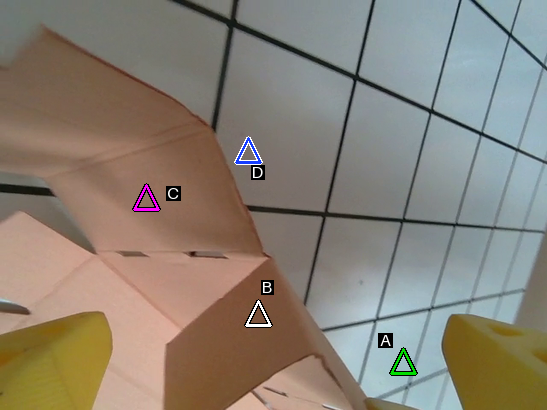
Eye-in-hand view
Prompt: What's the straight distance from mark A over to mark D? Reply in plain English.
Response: I get 31.7 cm.

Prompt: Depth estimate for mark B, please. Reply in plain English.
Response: Roughly 9.8 cm.

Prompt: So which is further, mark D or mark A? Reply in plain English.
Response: Mark A is further.

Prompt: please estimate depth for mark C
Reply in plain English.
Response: Estimated at 12.0 cm.

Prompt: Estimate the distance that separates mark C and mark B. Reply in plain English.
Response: About 5.8 cm apart.

